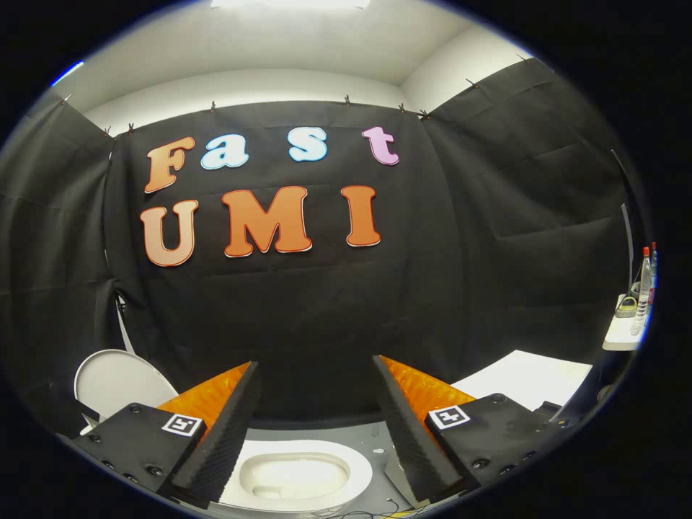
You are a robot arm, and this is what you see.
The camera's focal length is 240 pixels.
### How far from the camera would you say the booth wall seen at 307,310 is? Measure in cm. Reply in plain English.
Relative to the camera, the booth wall seen at 307,310 sits at a depth of 98.6 centimetres.

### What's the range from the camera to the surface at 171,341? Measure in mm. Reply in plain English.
The distance between the lens and the surface at 171,341 is 863 millimetres.

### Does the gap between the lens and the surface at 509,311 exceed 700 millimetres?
Yep.

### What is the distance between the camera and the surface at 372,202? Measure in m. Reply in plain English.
From the lens, the surface at 372,202 is about 1.102 metres away.

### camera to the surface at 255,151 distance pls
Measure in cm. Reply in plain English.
The distance from the camera to the surface at 255,151 is 99.1 centimetres.

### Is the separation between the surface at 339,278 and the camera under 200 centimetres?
Yep.

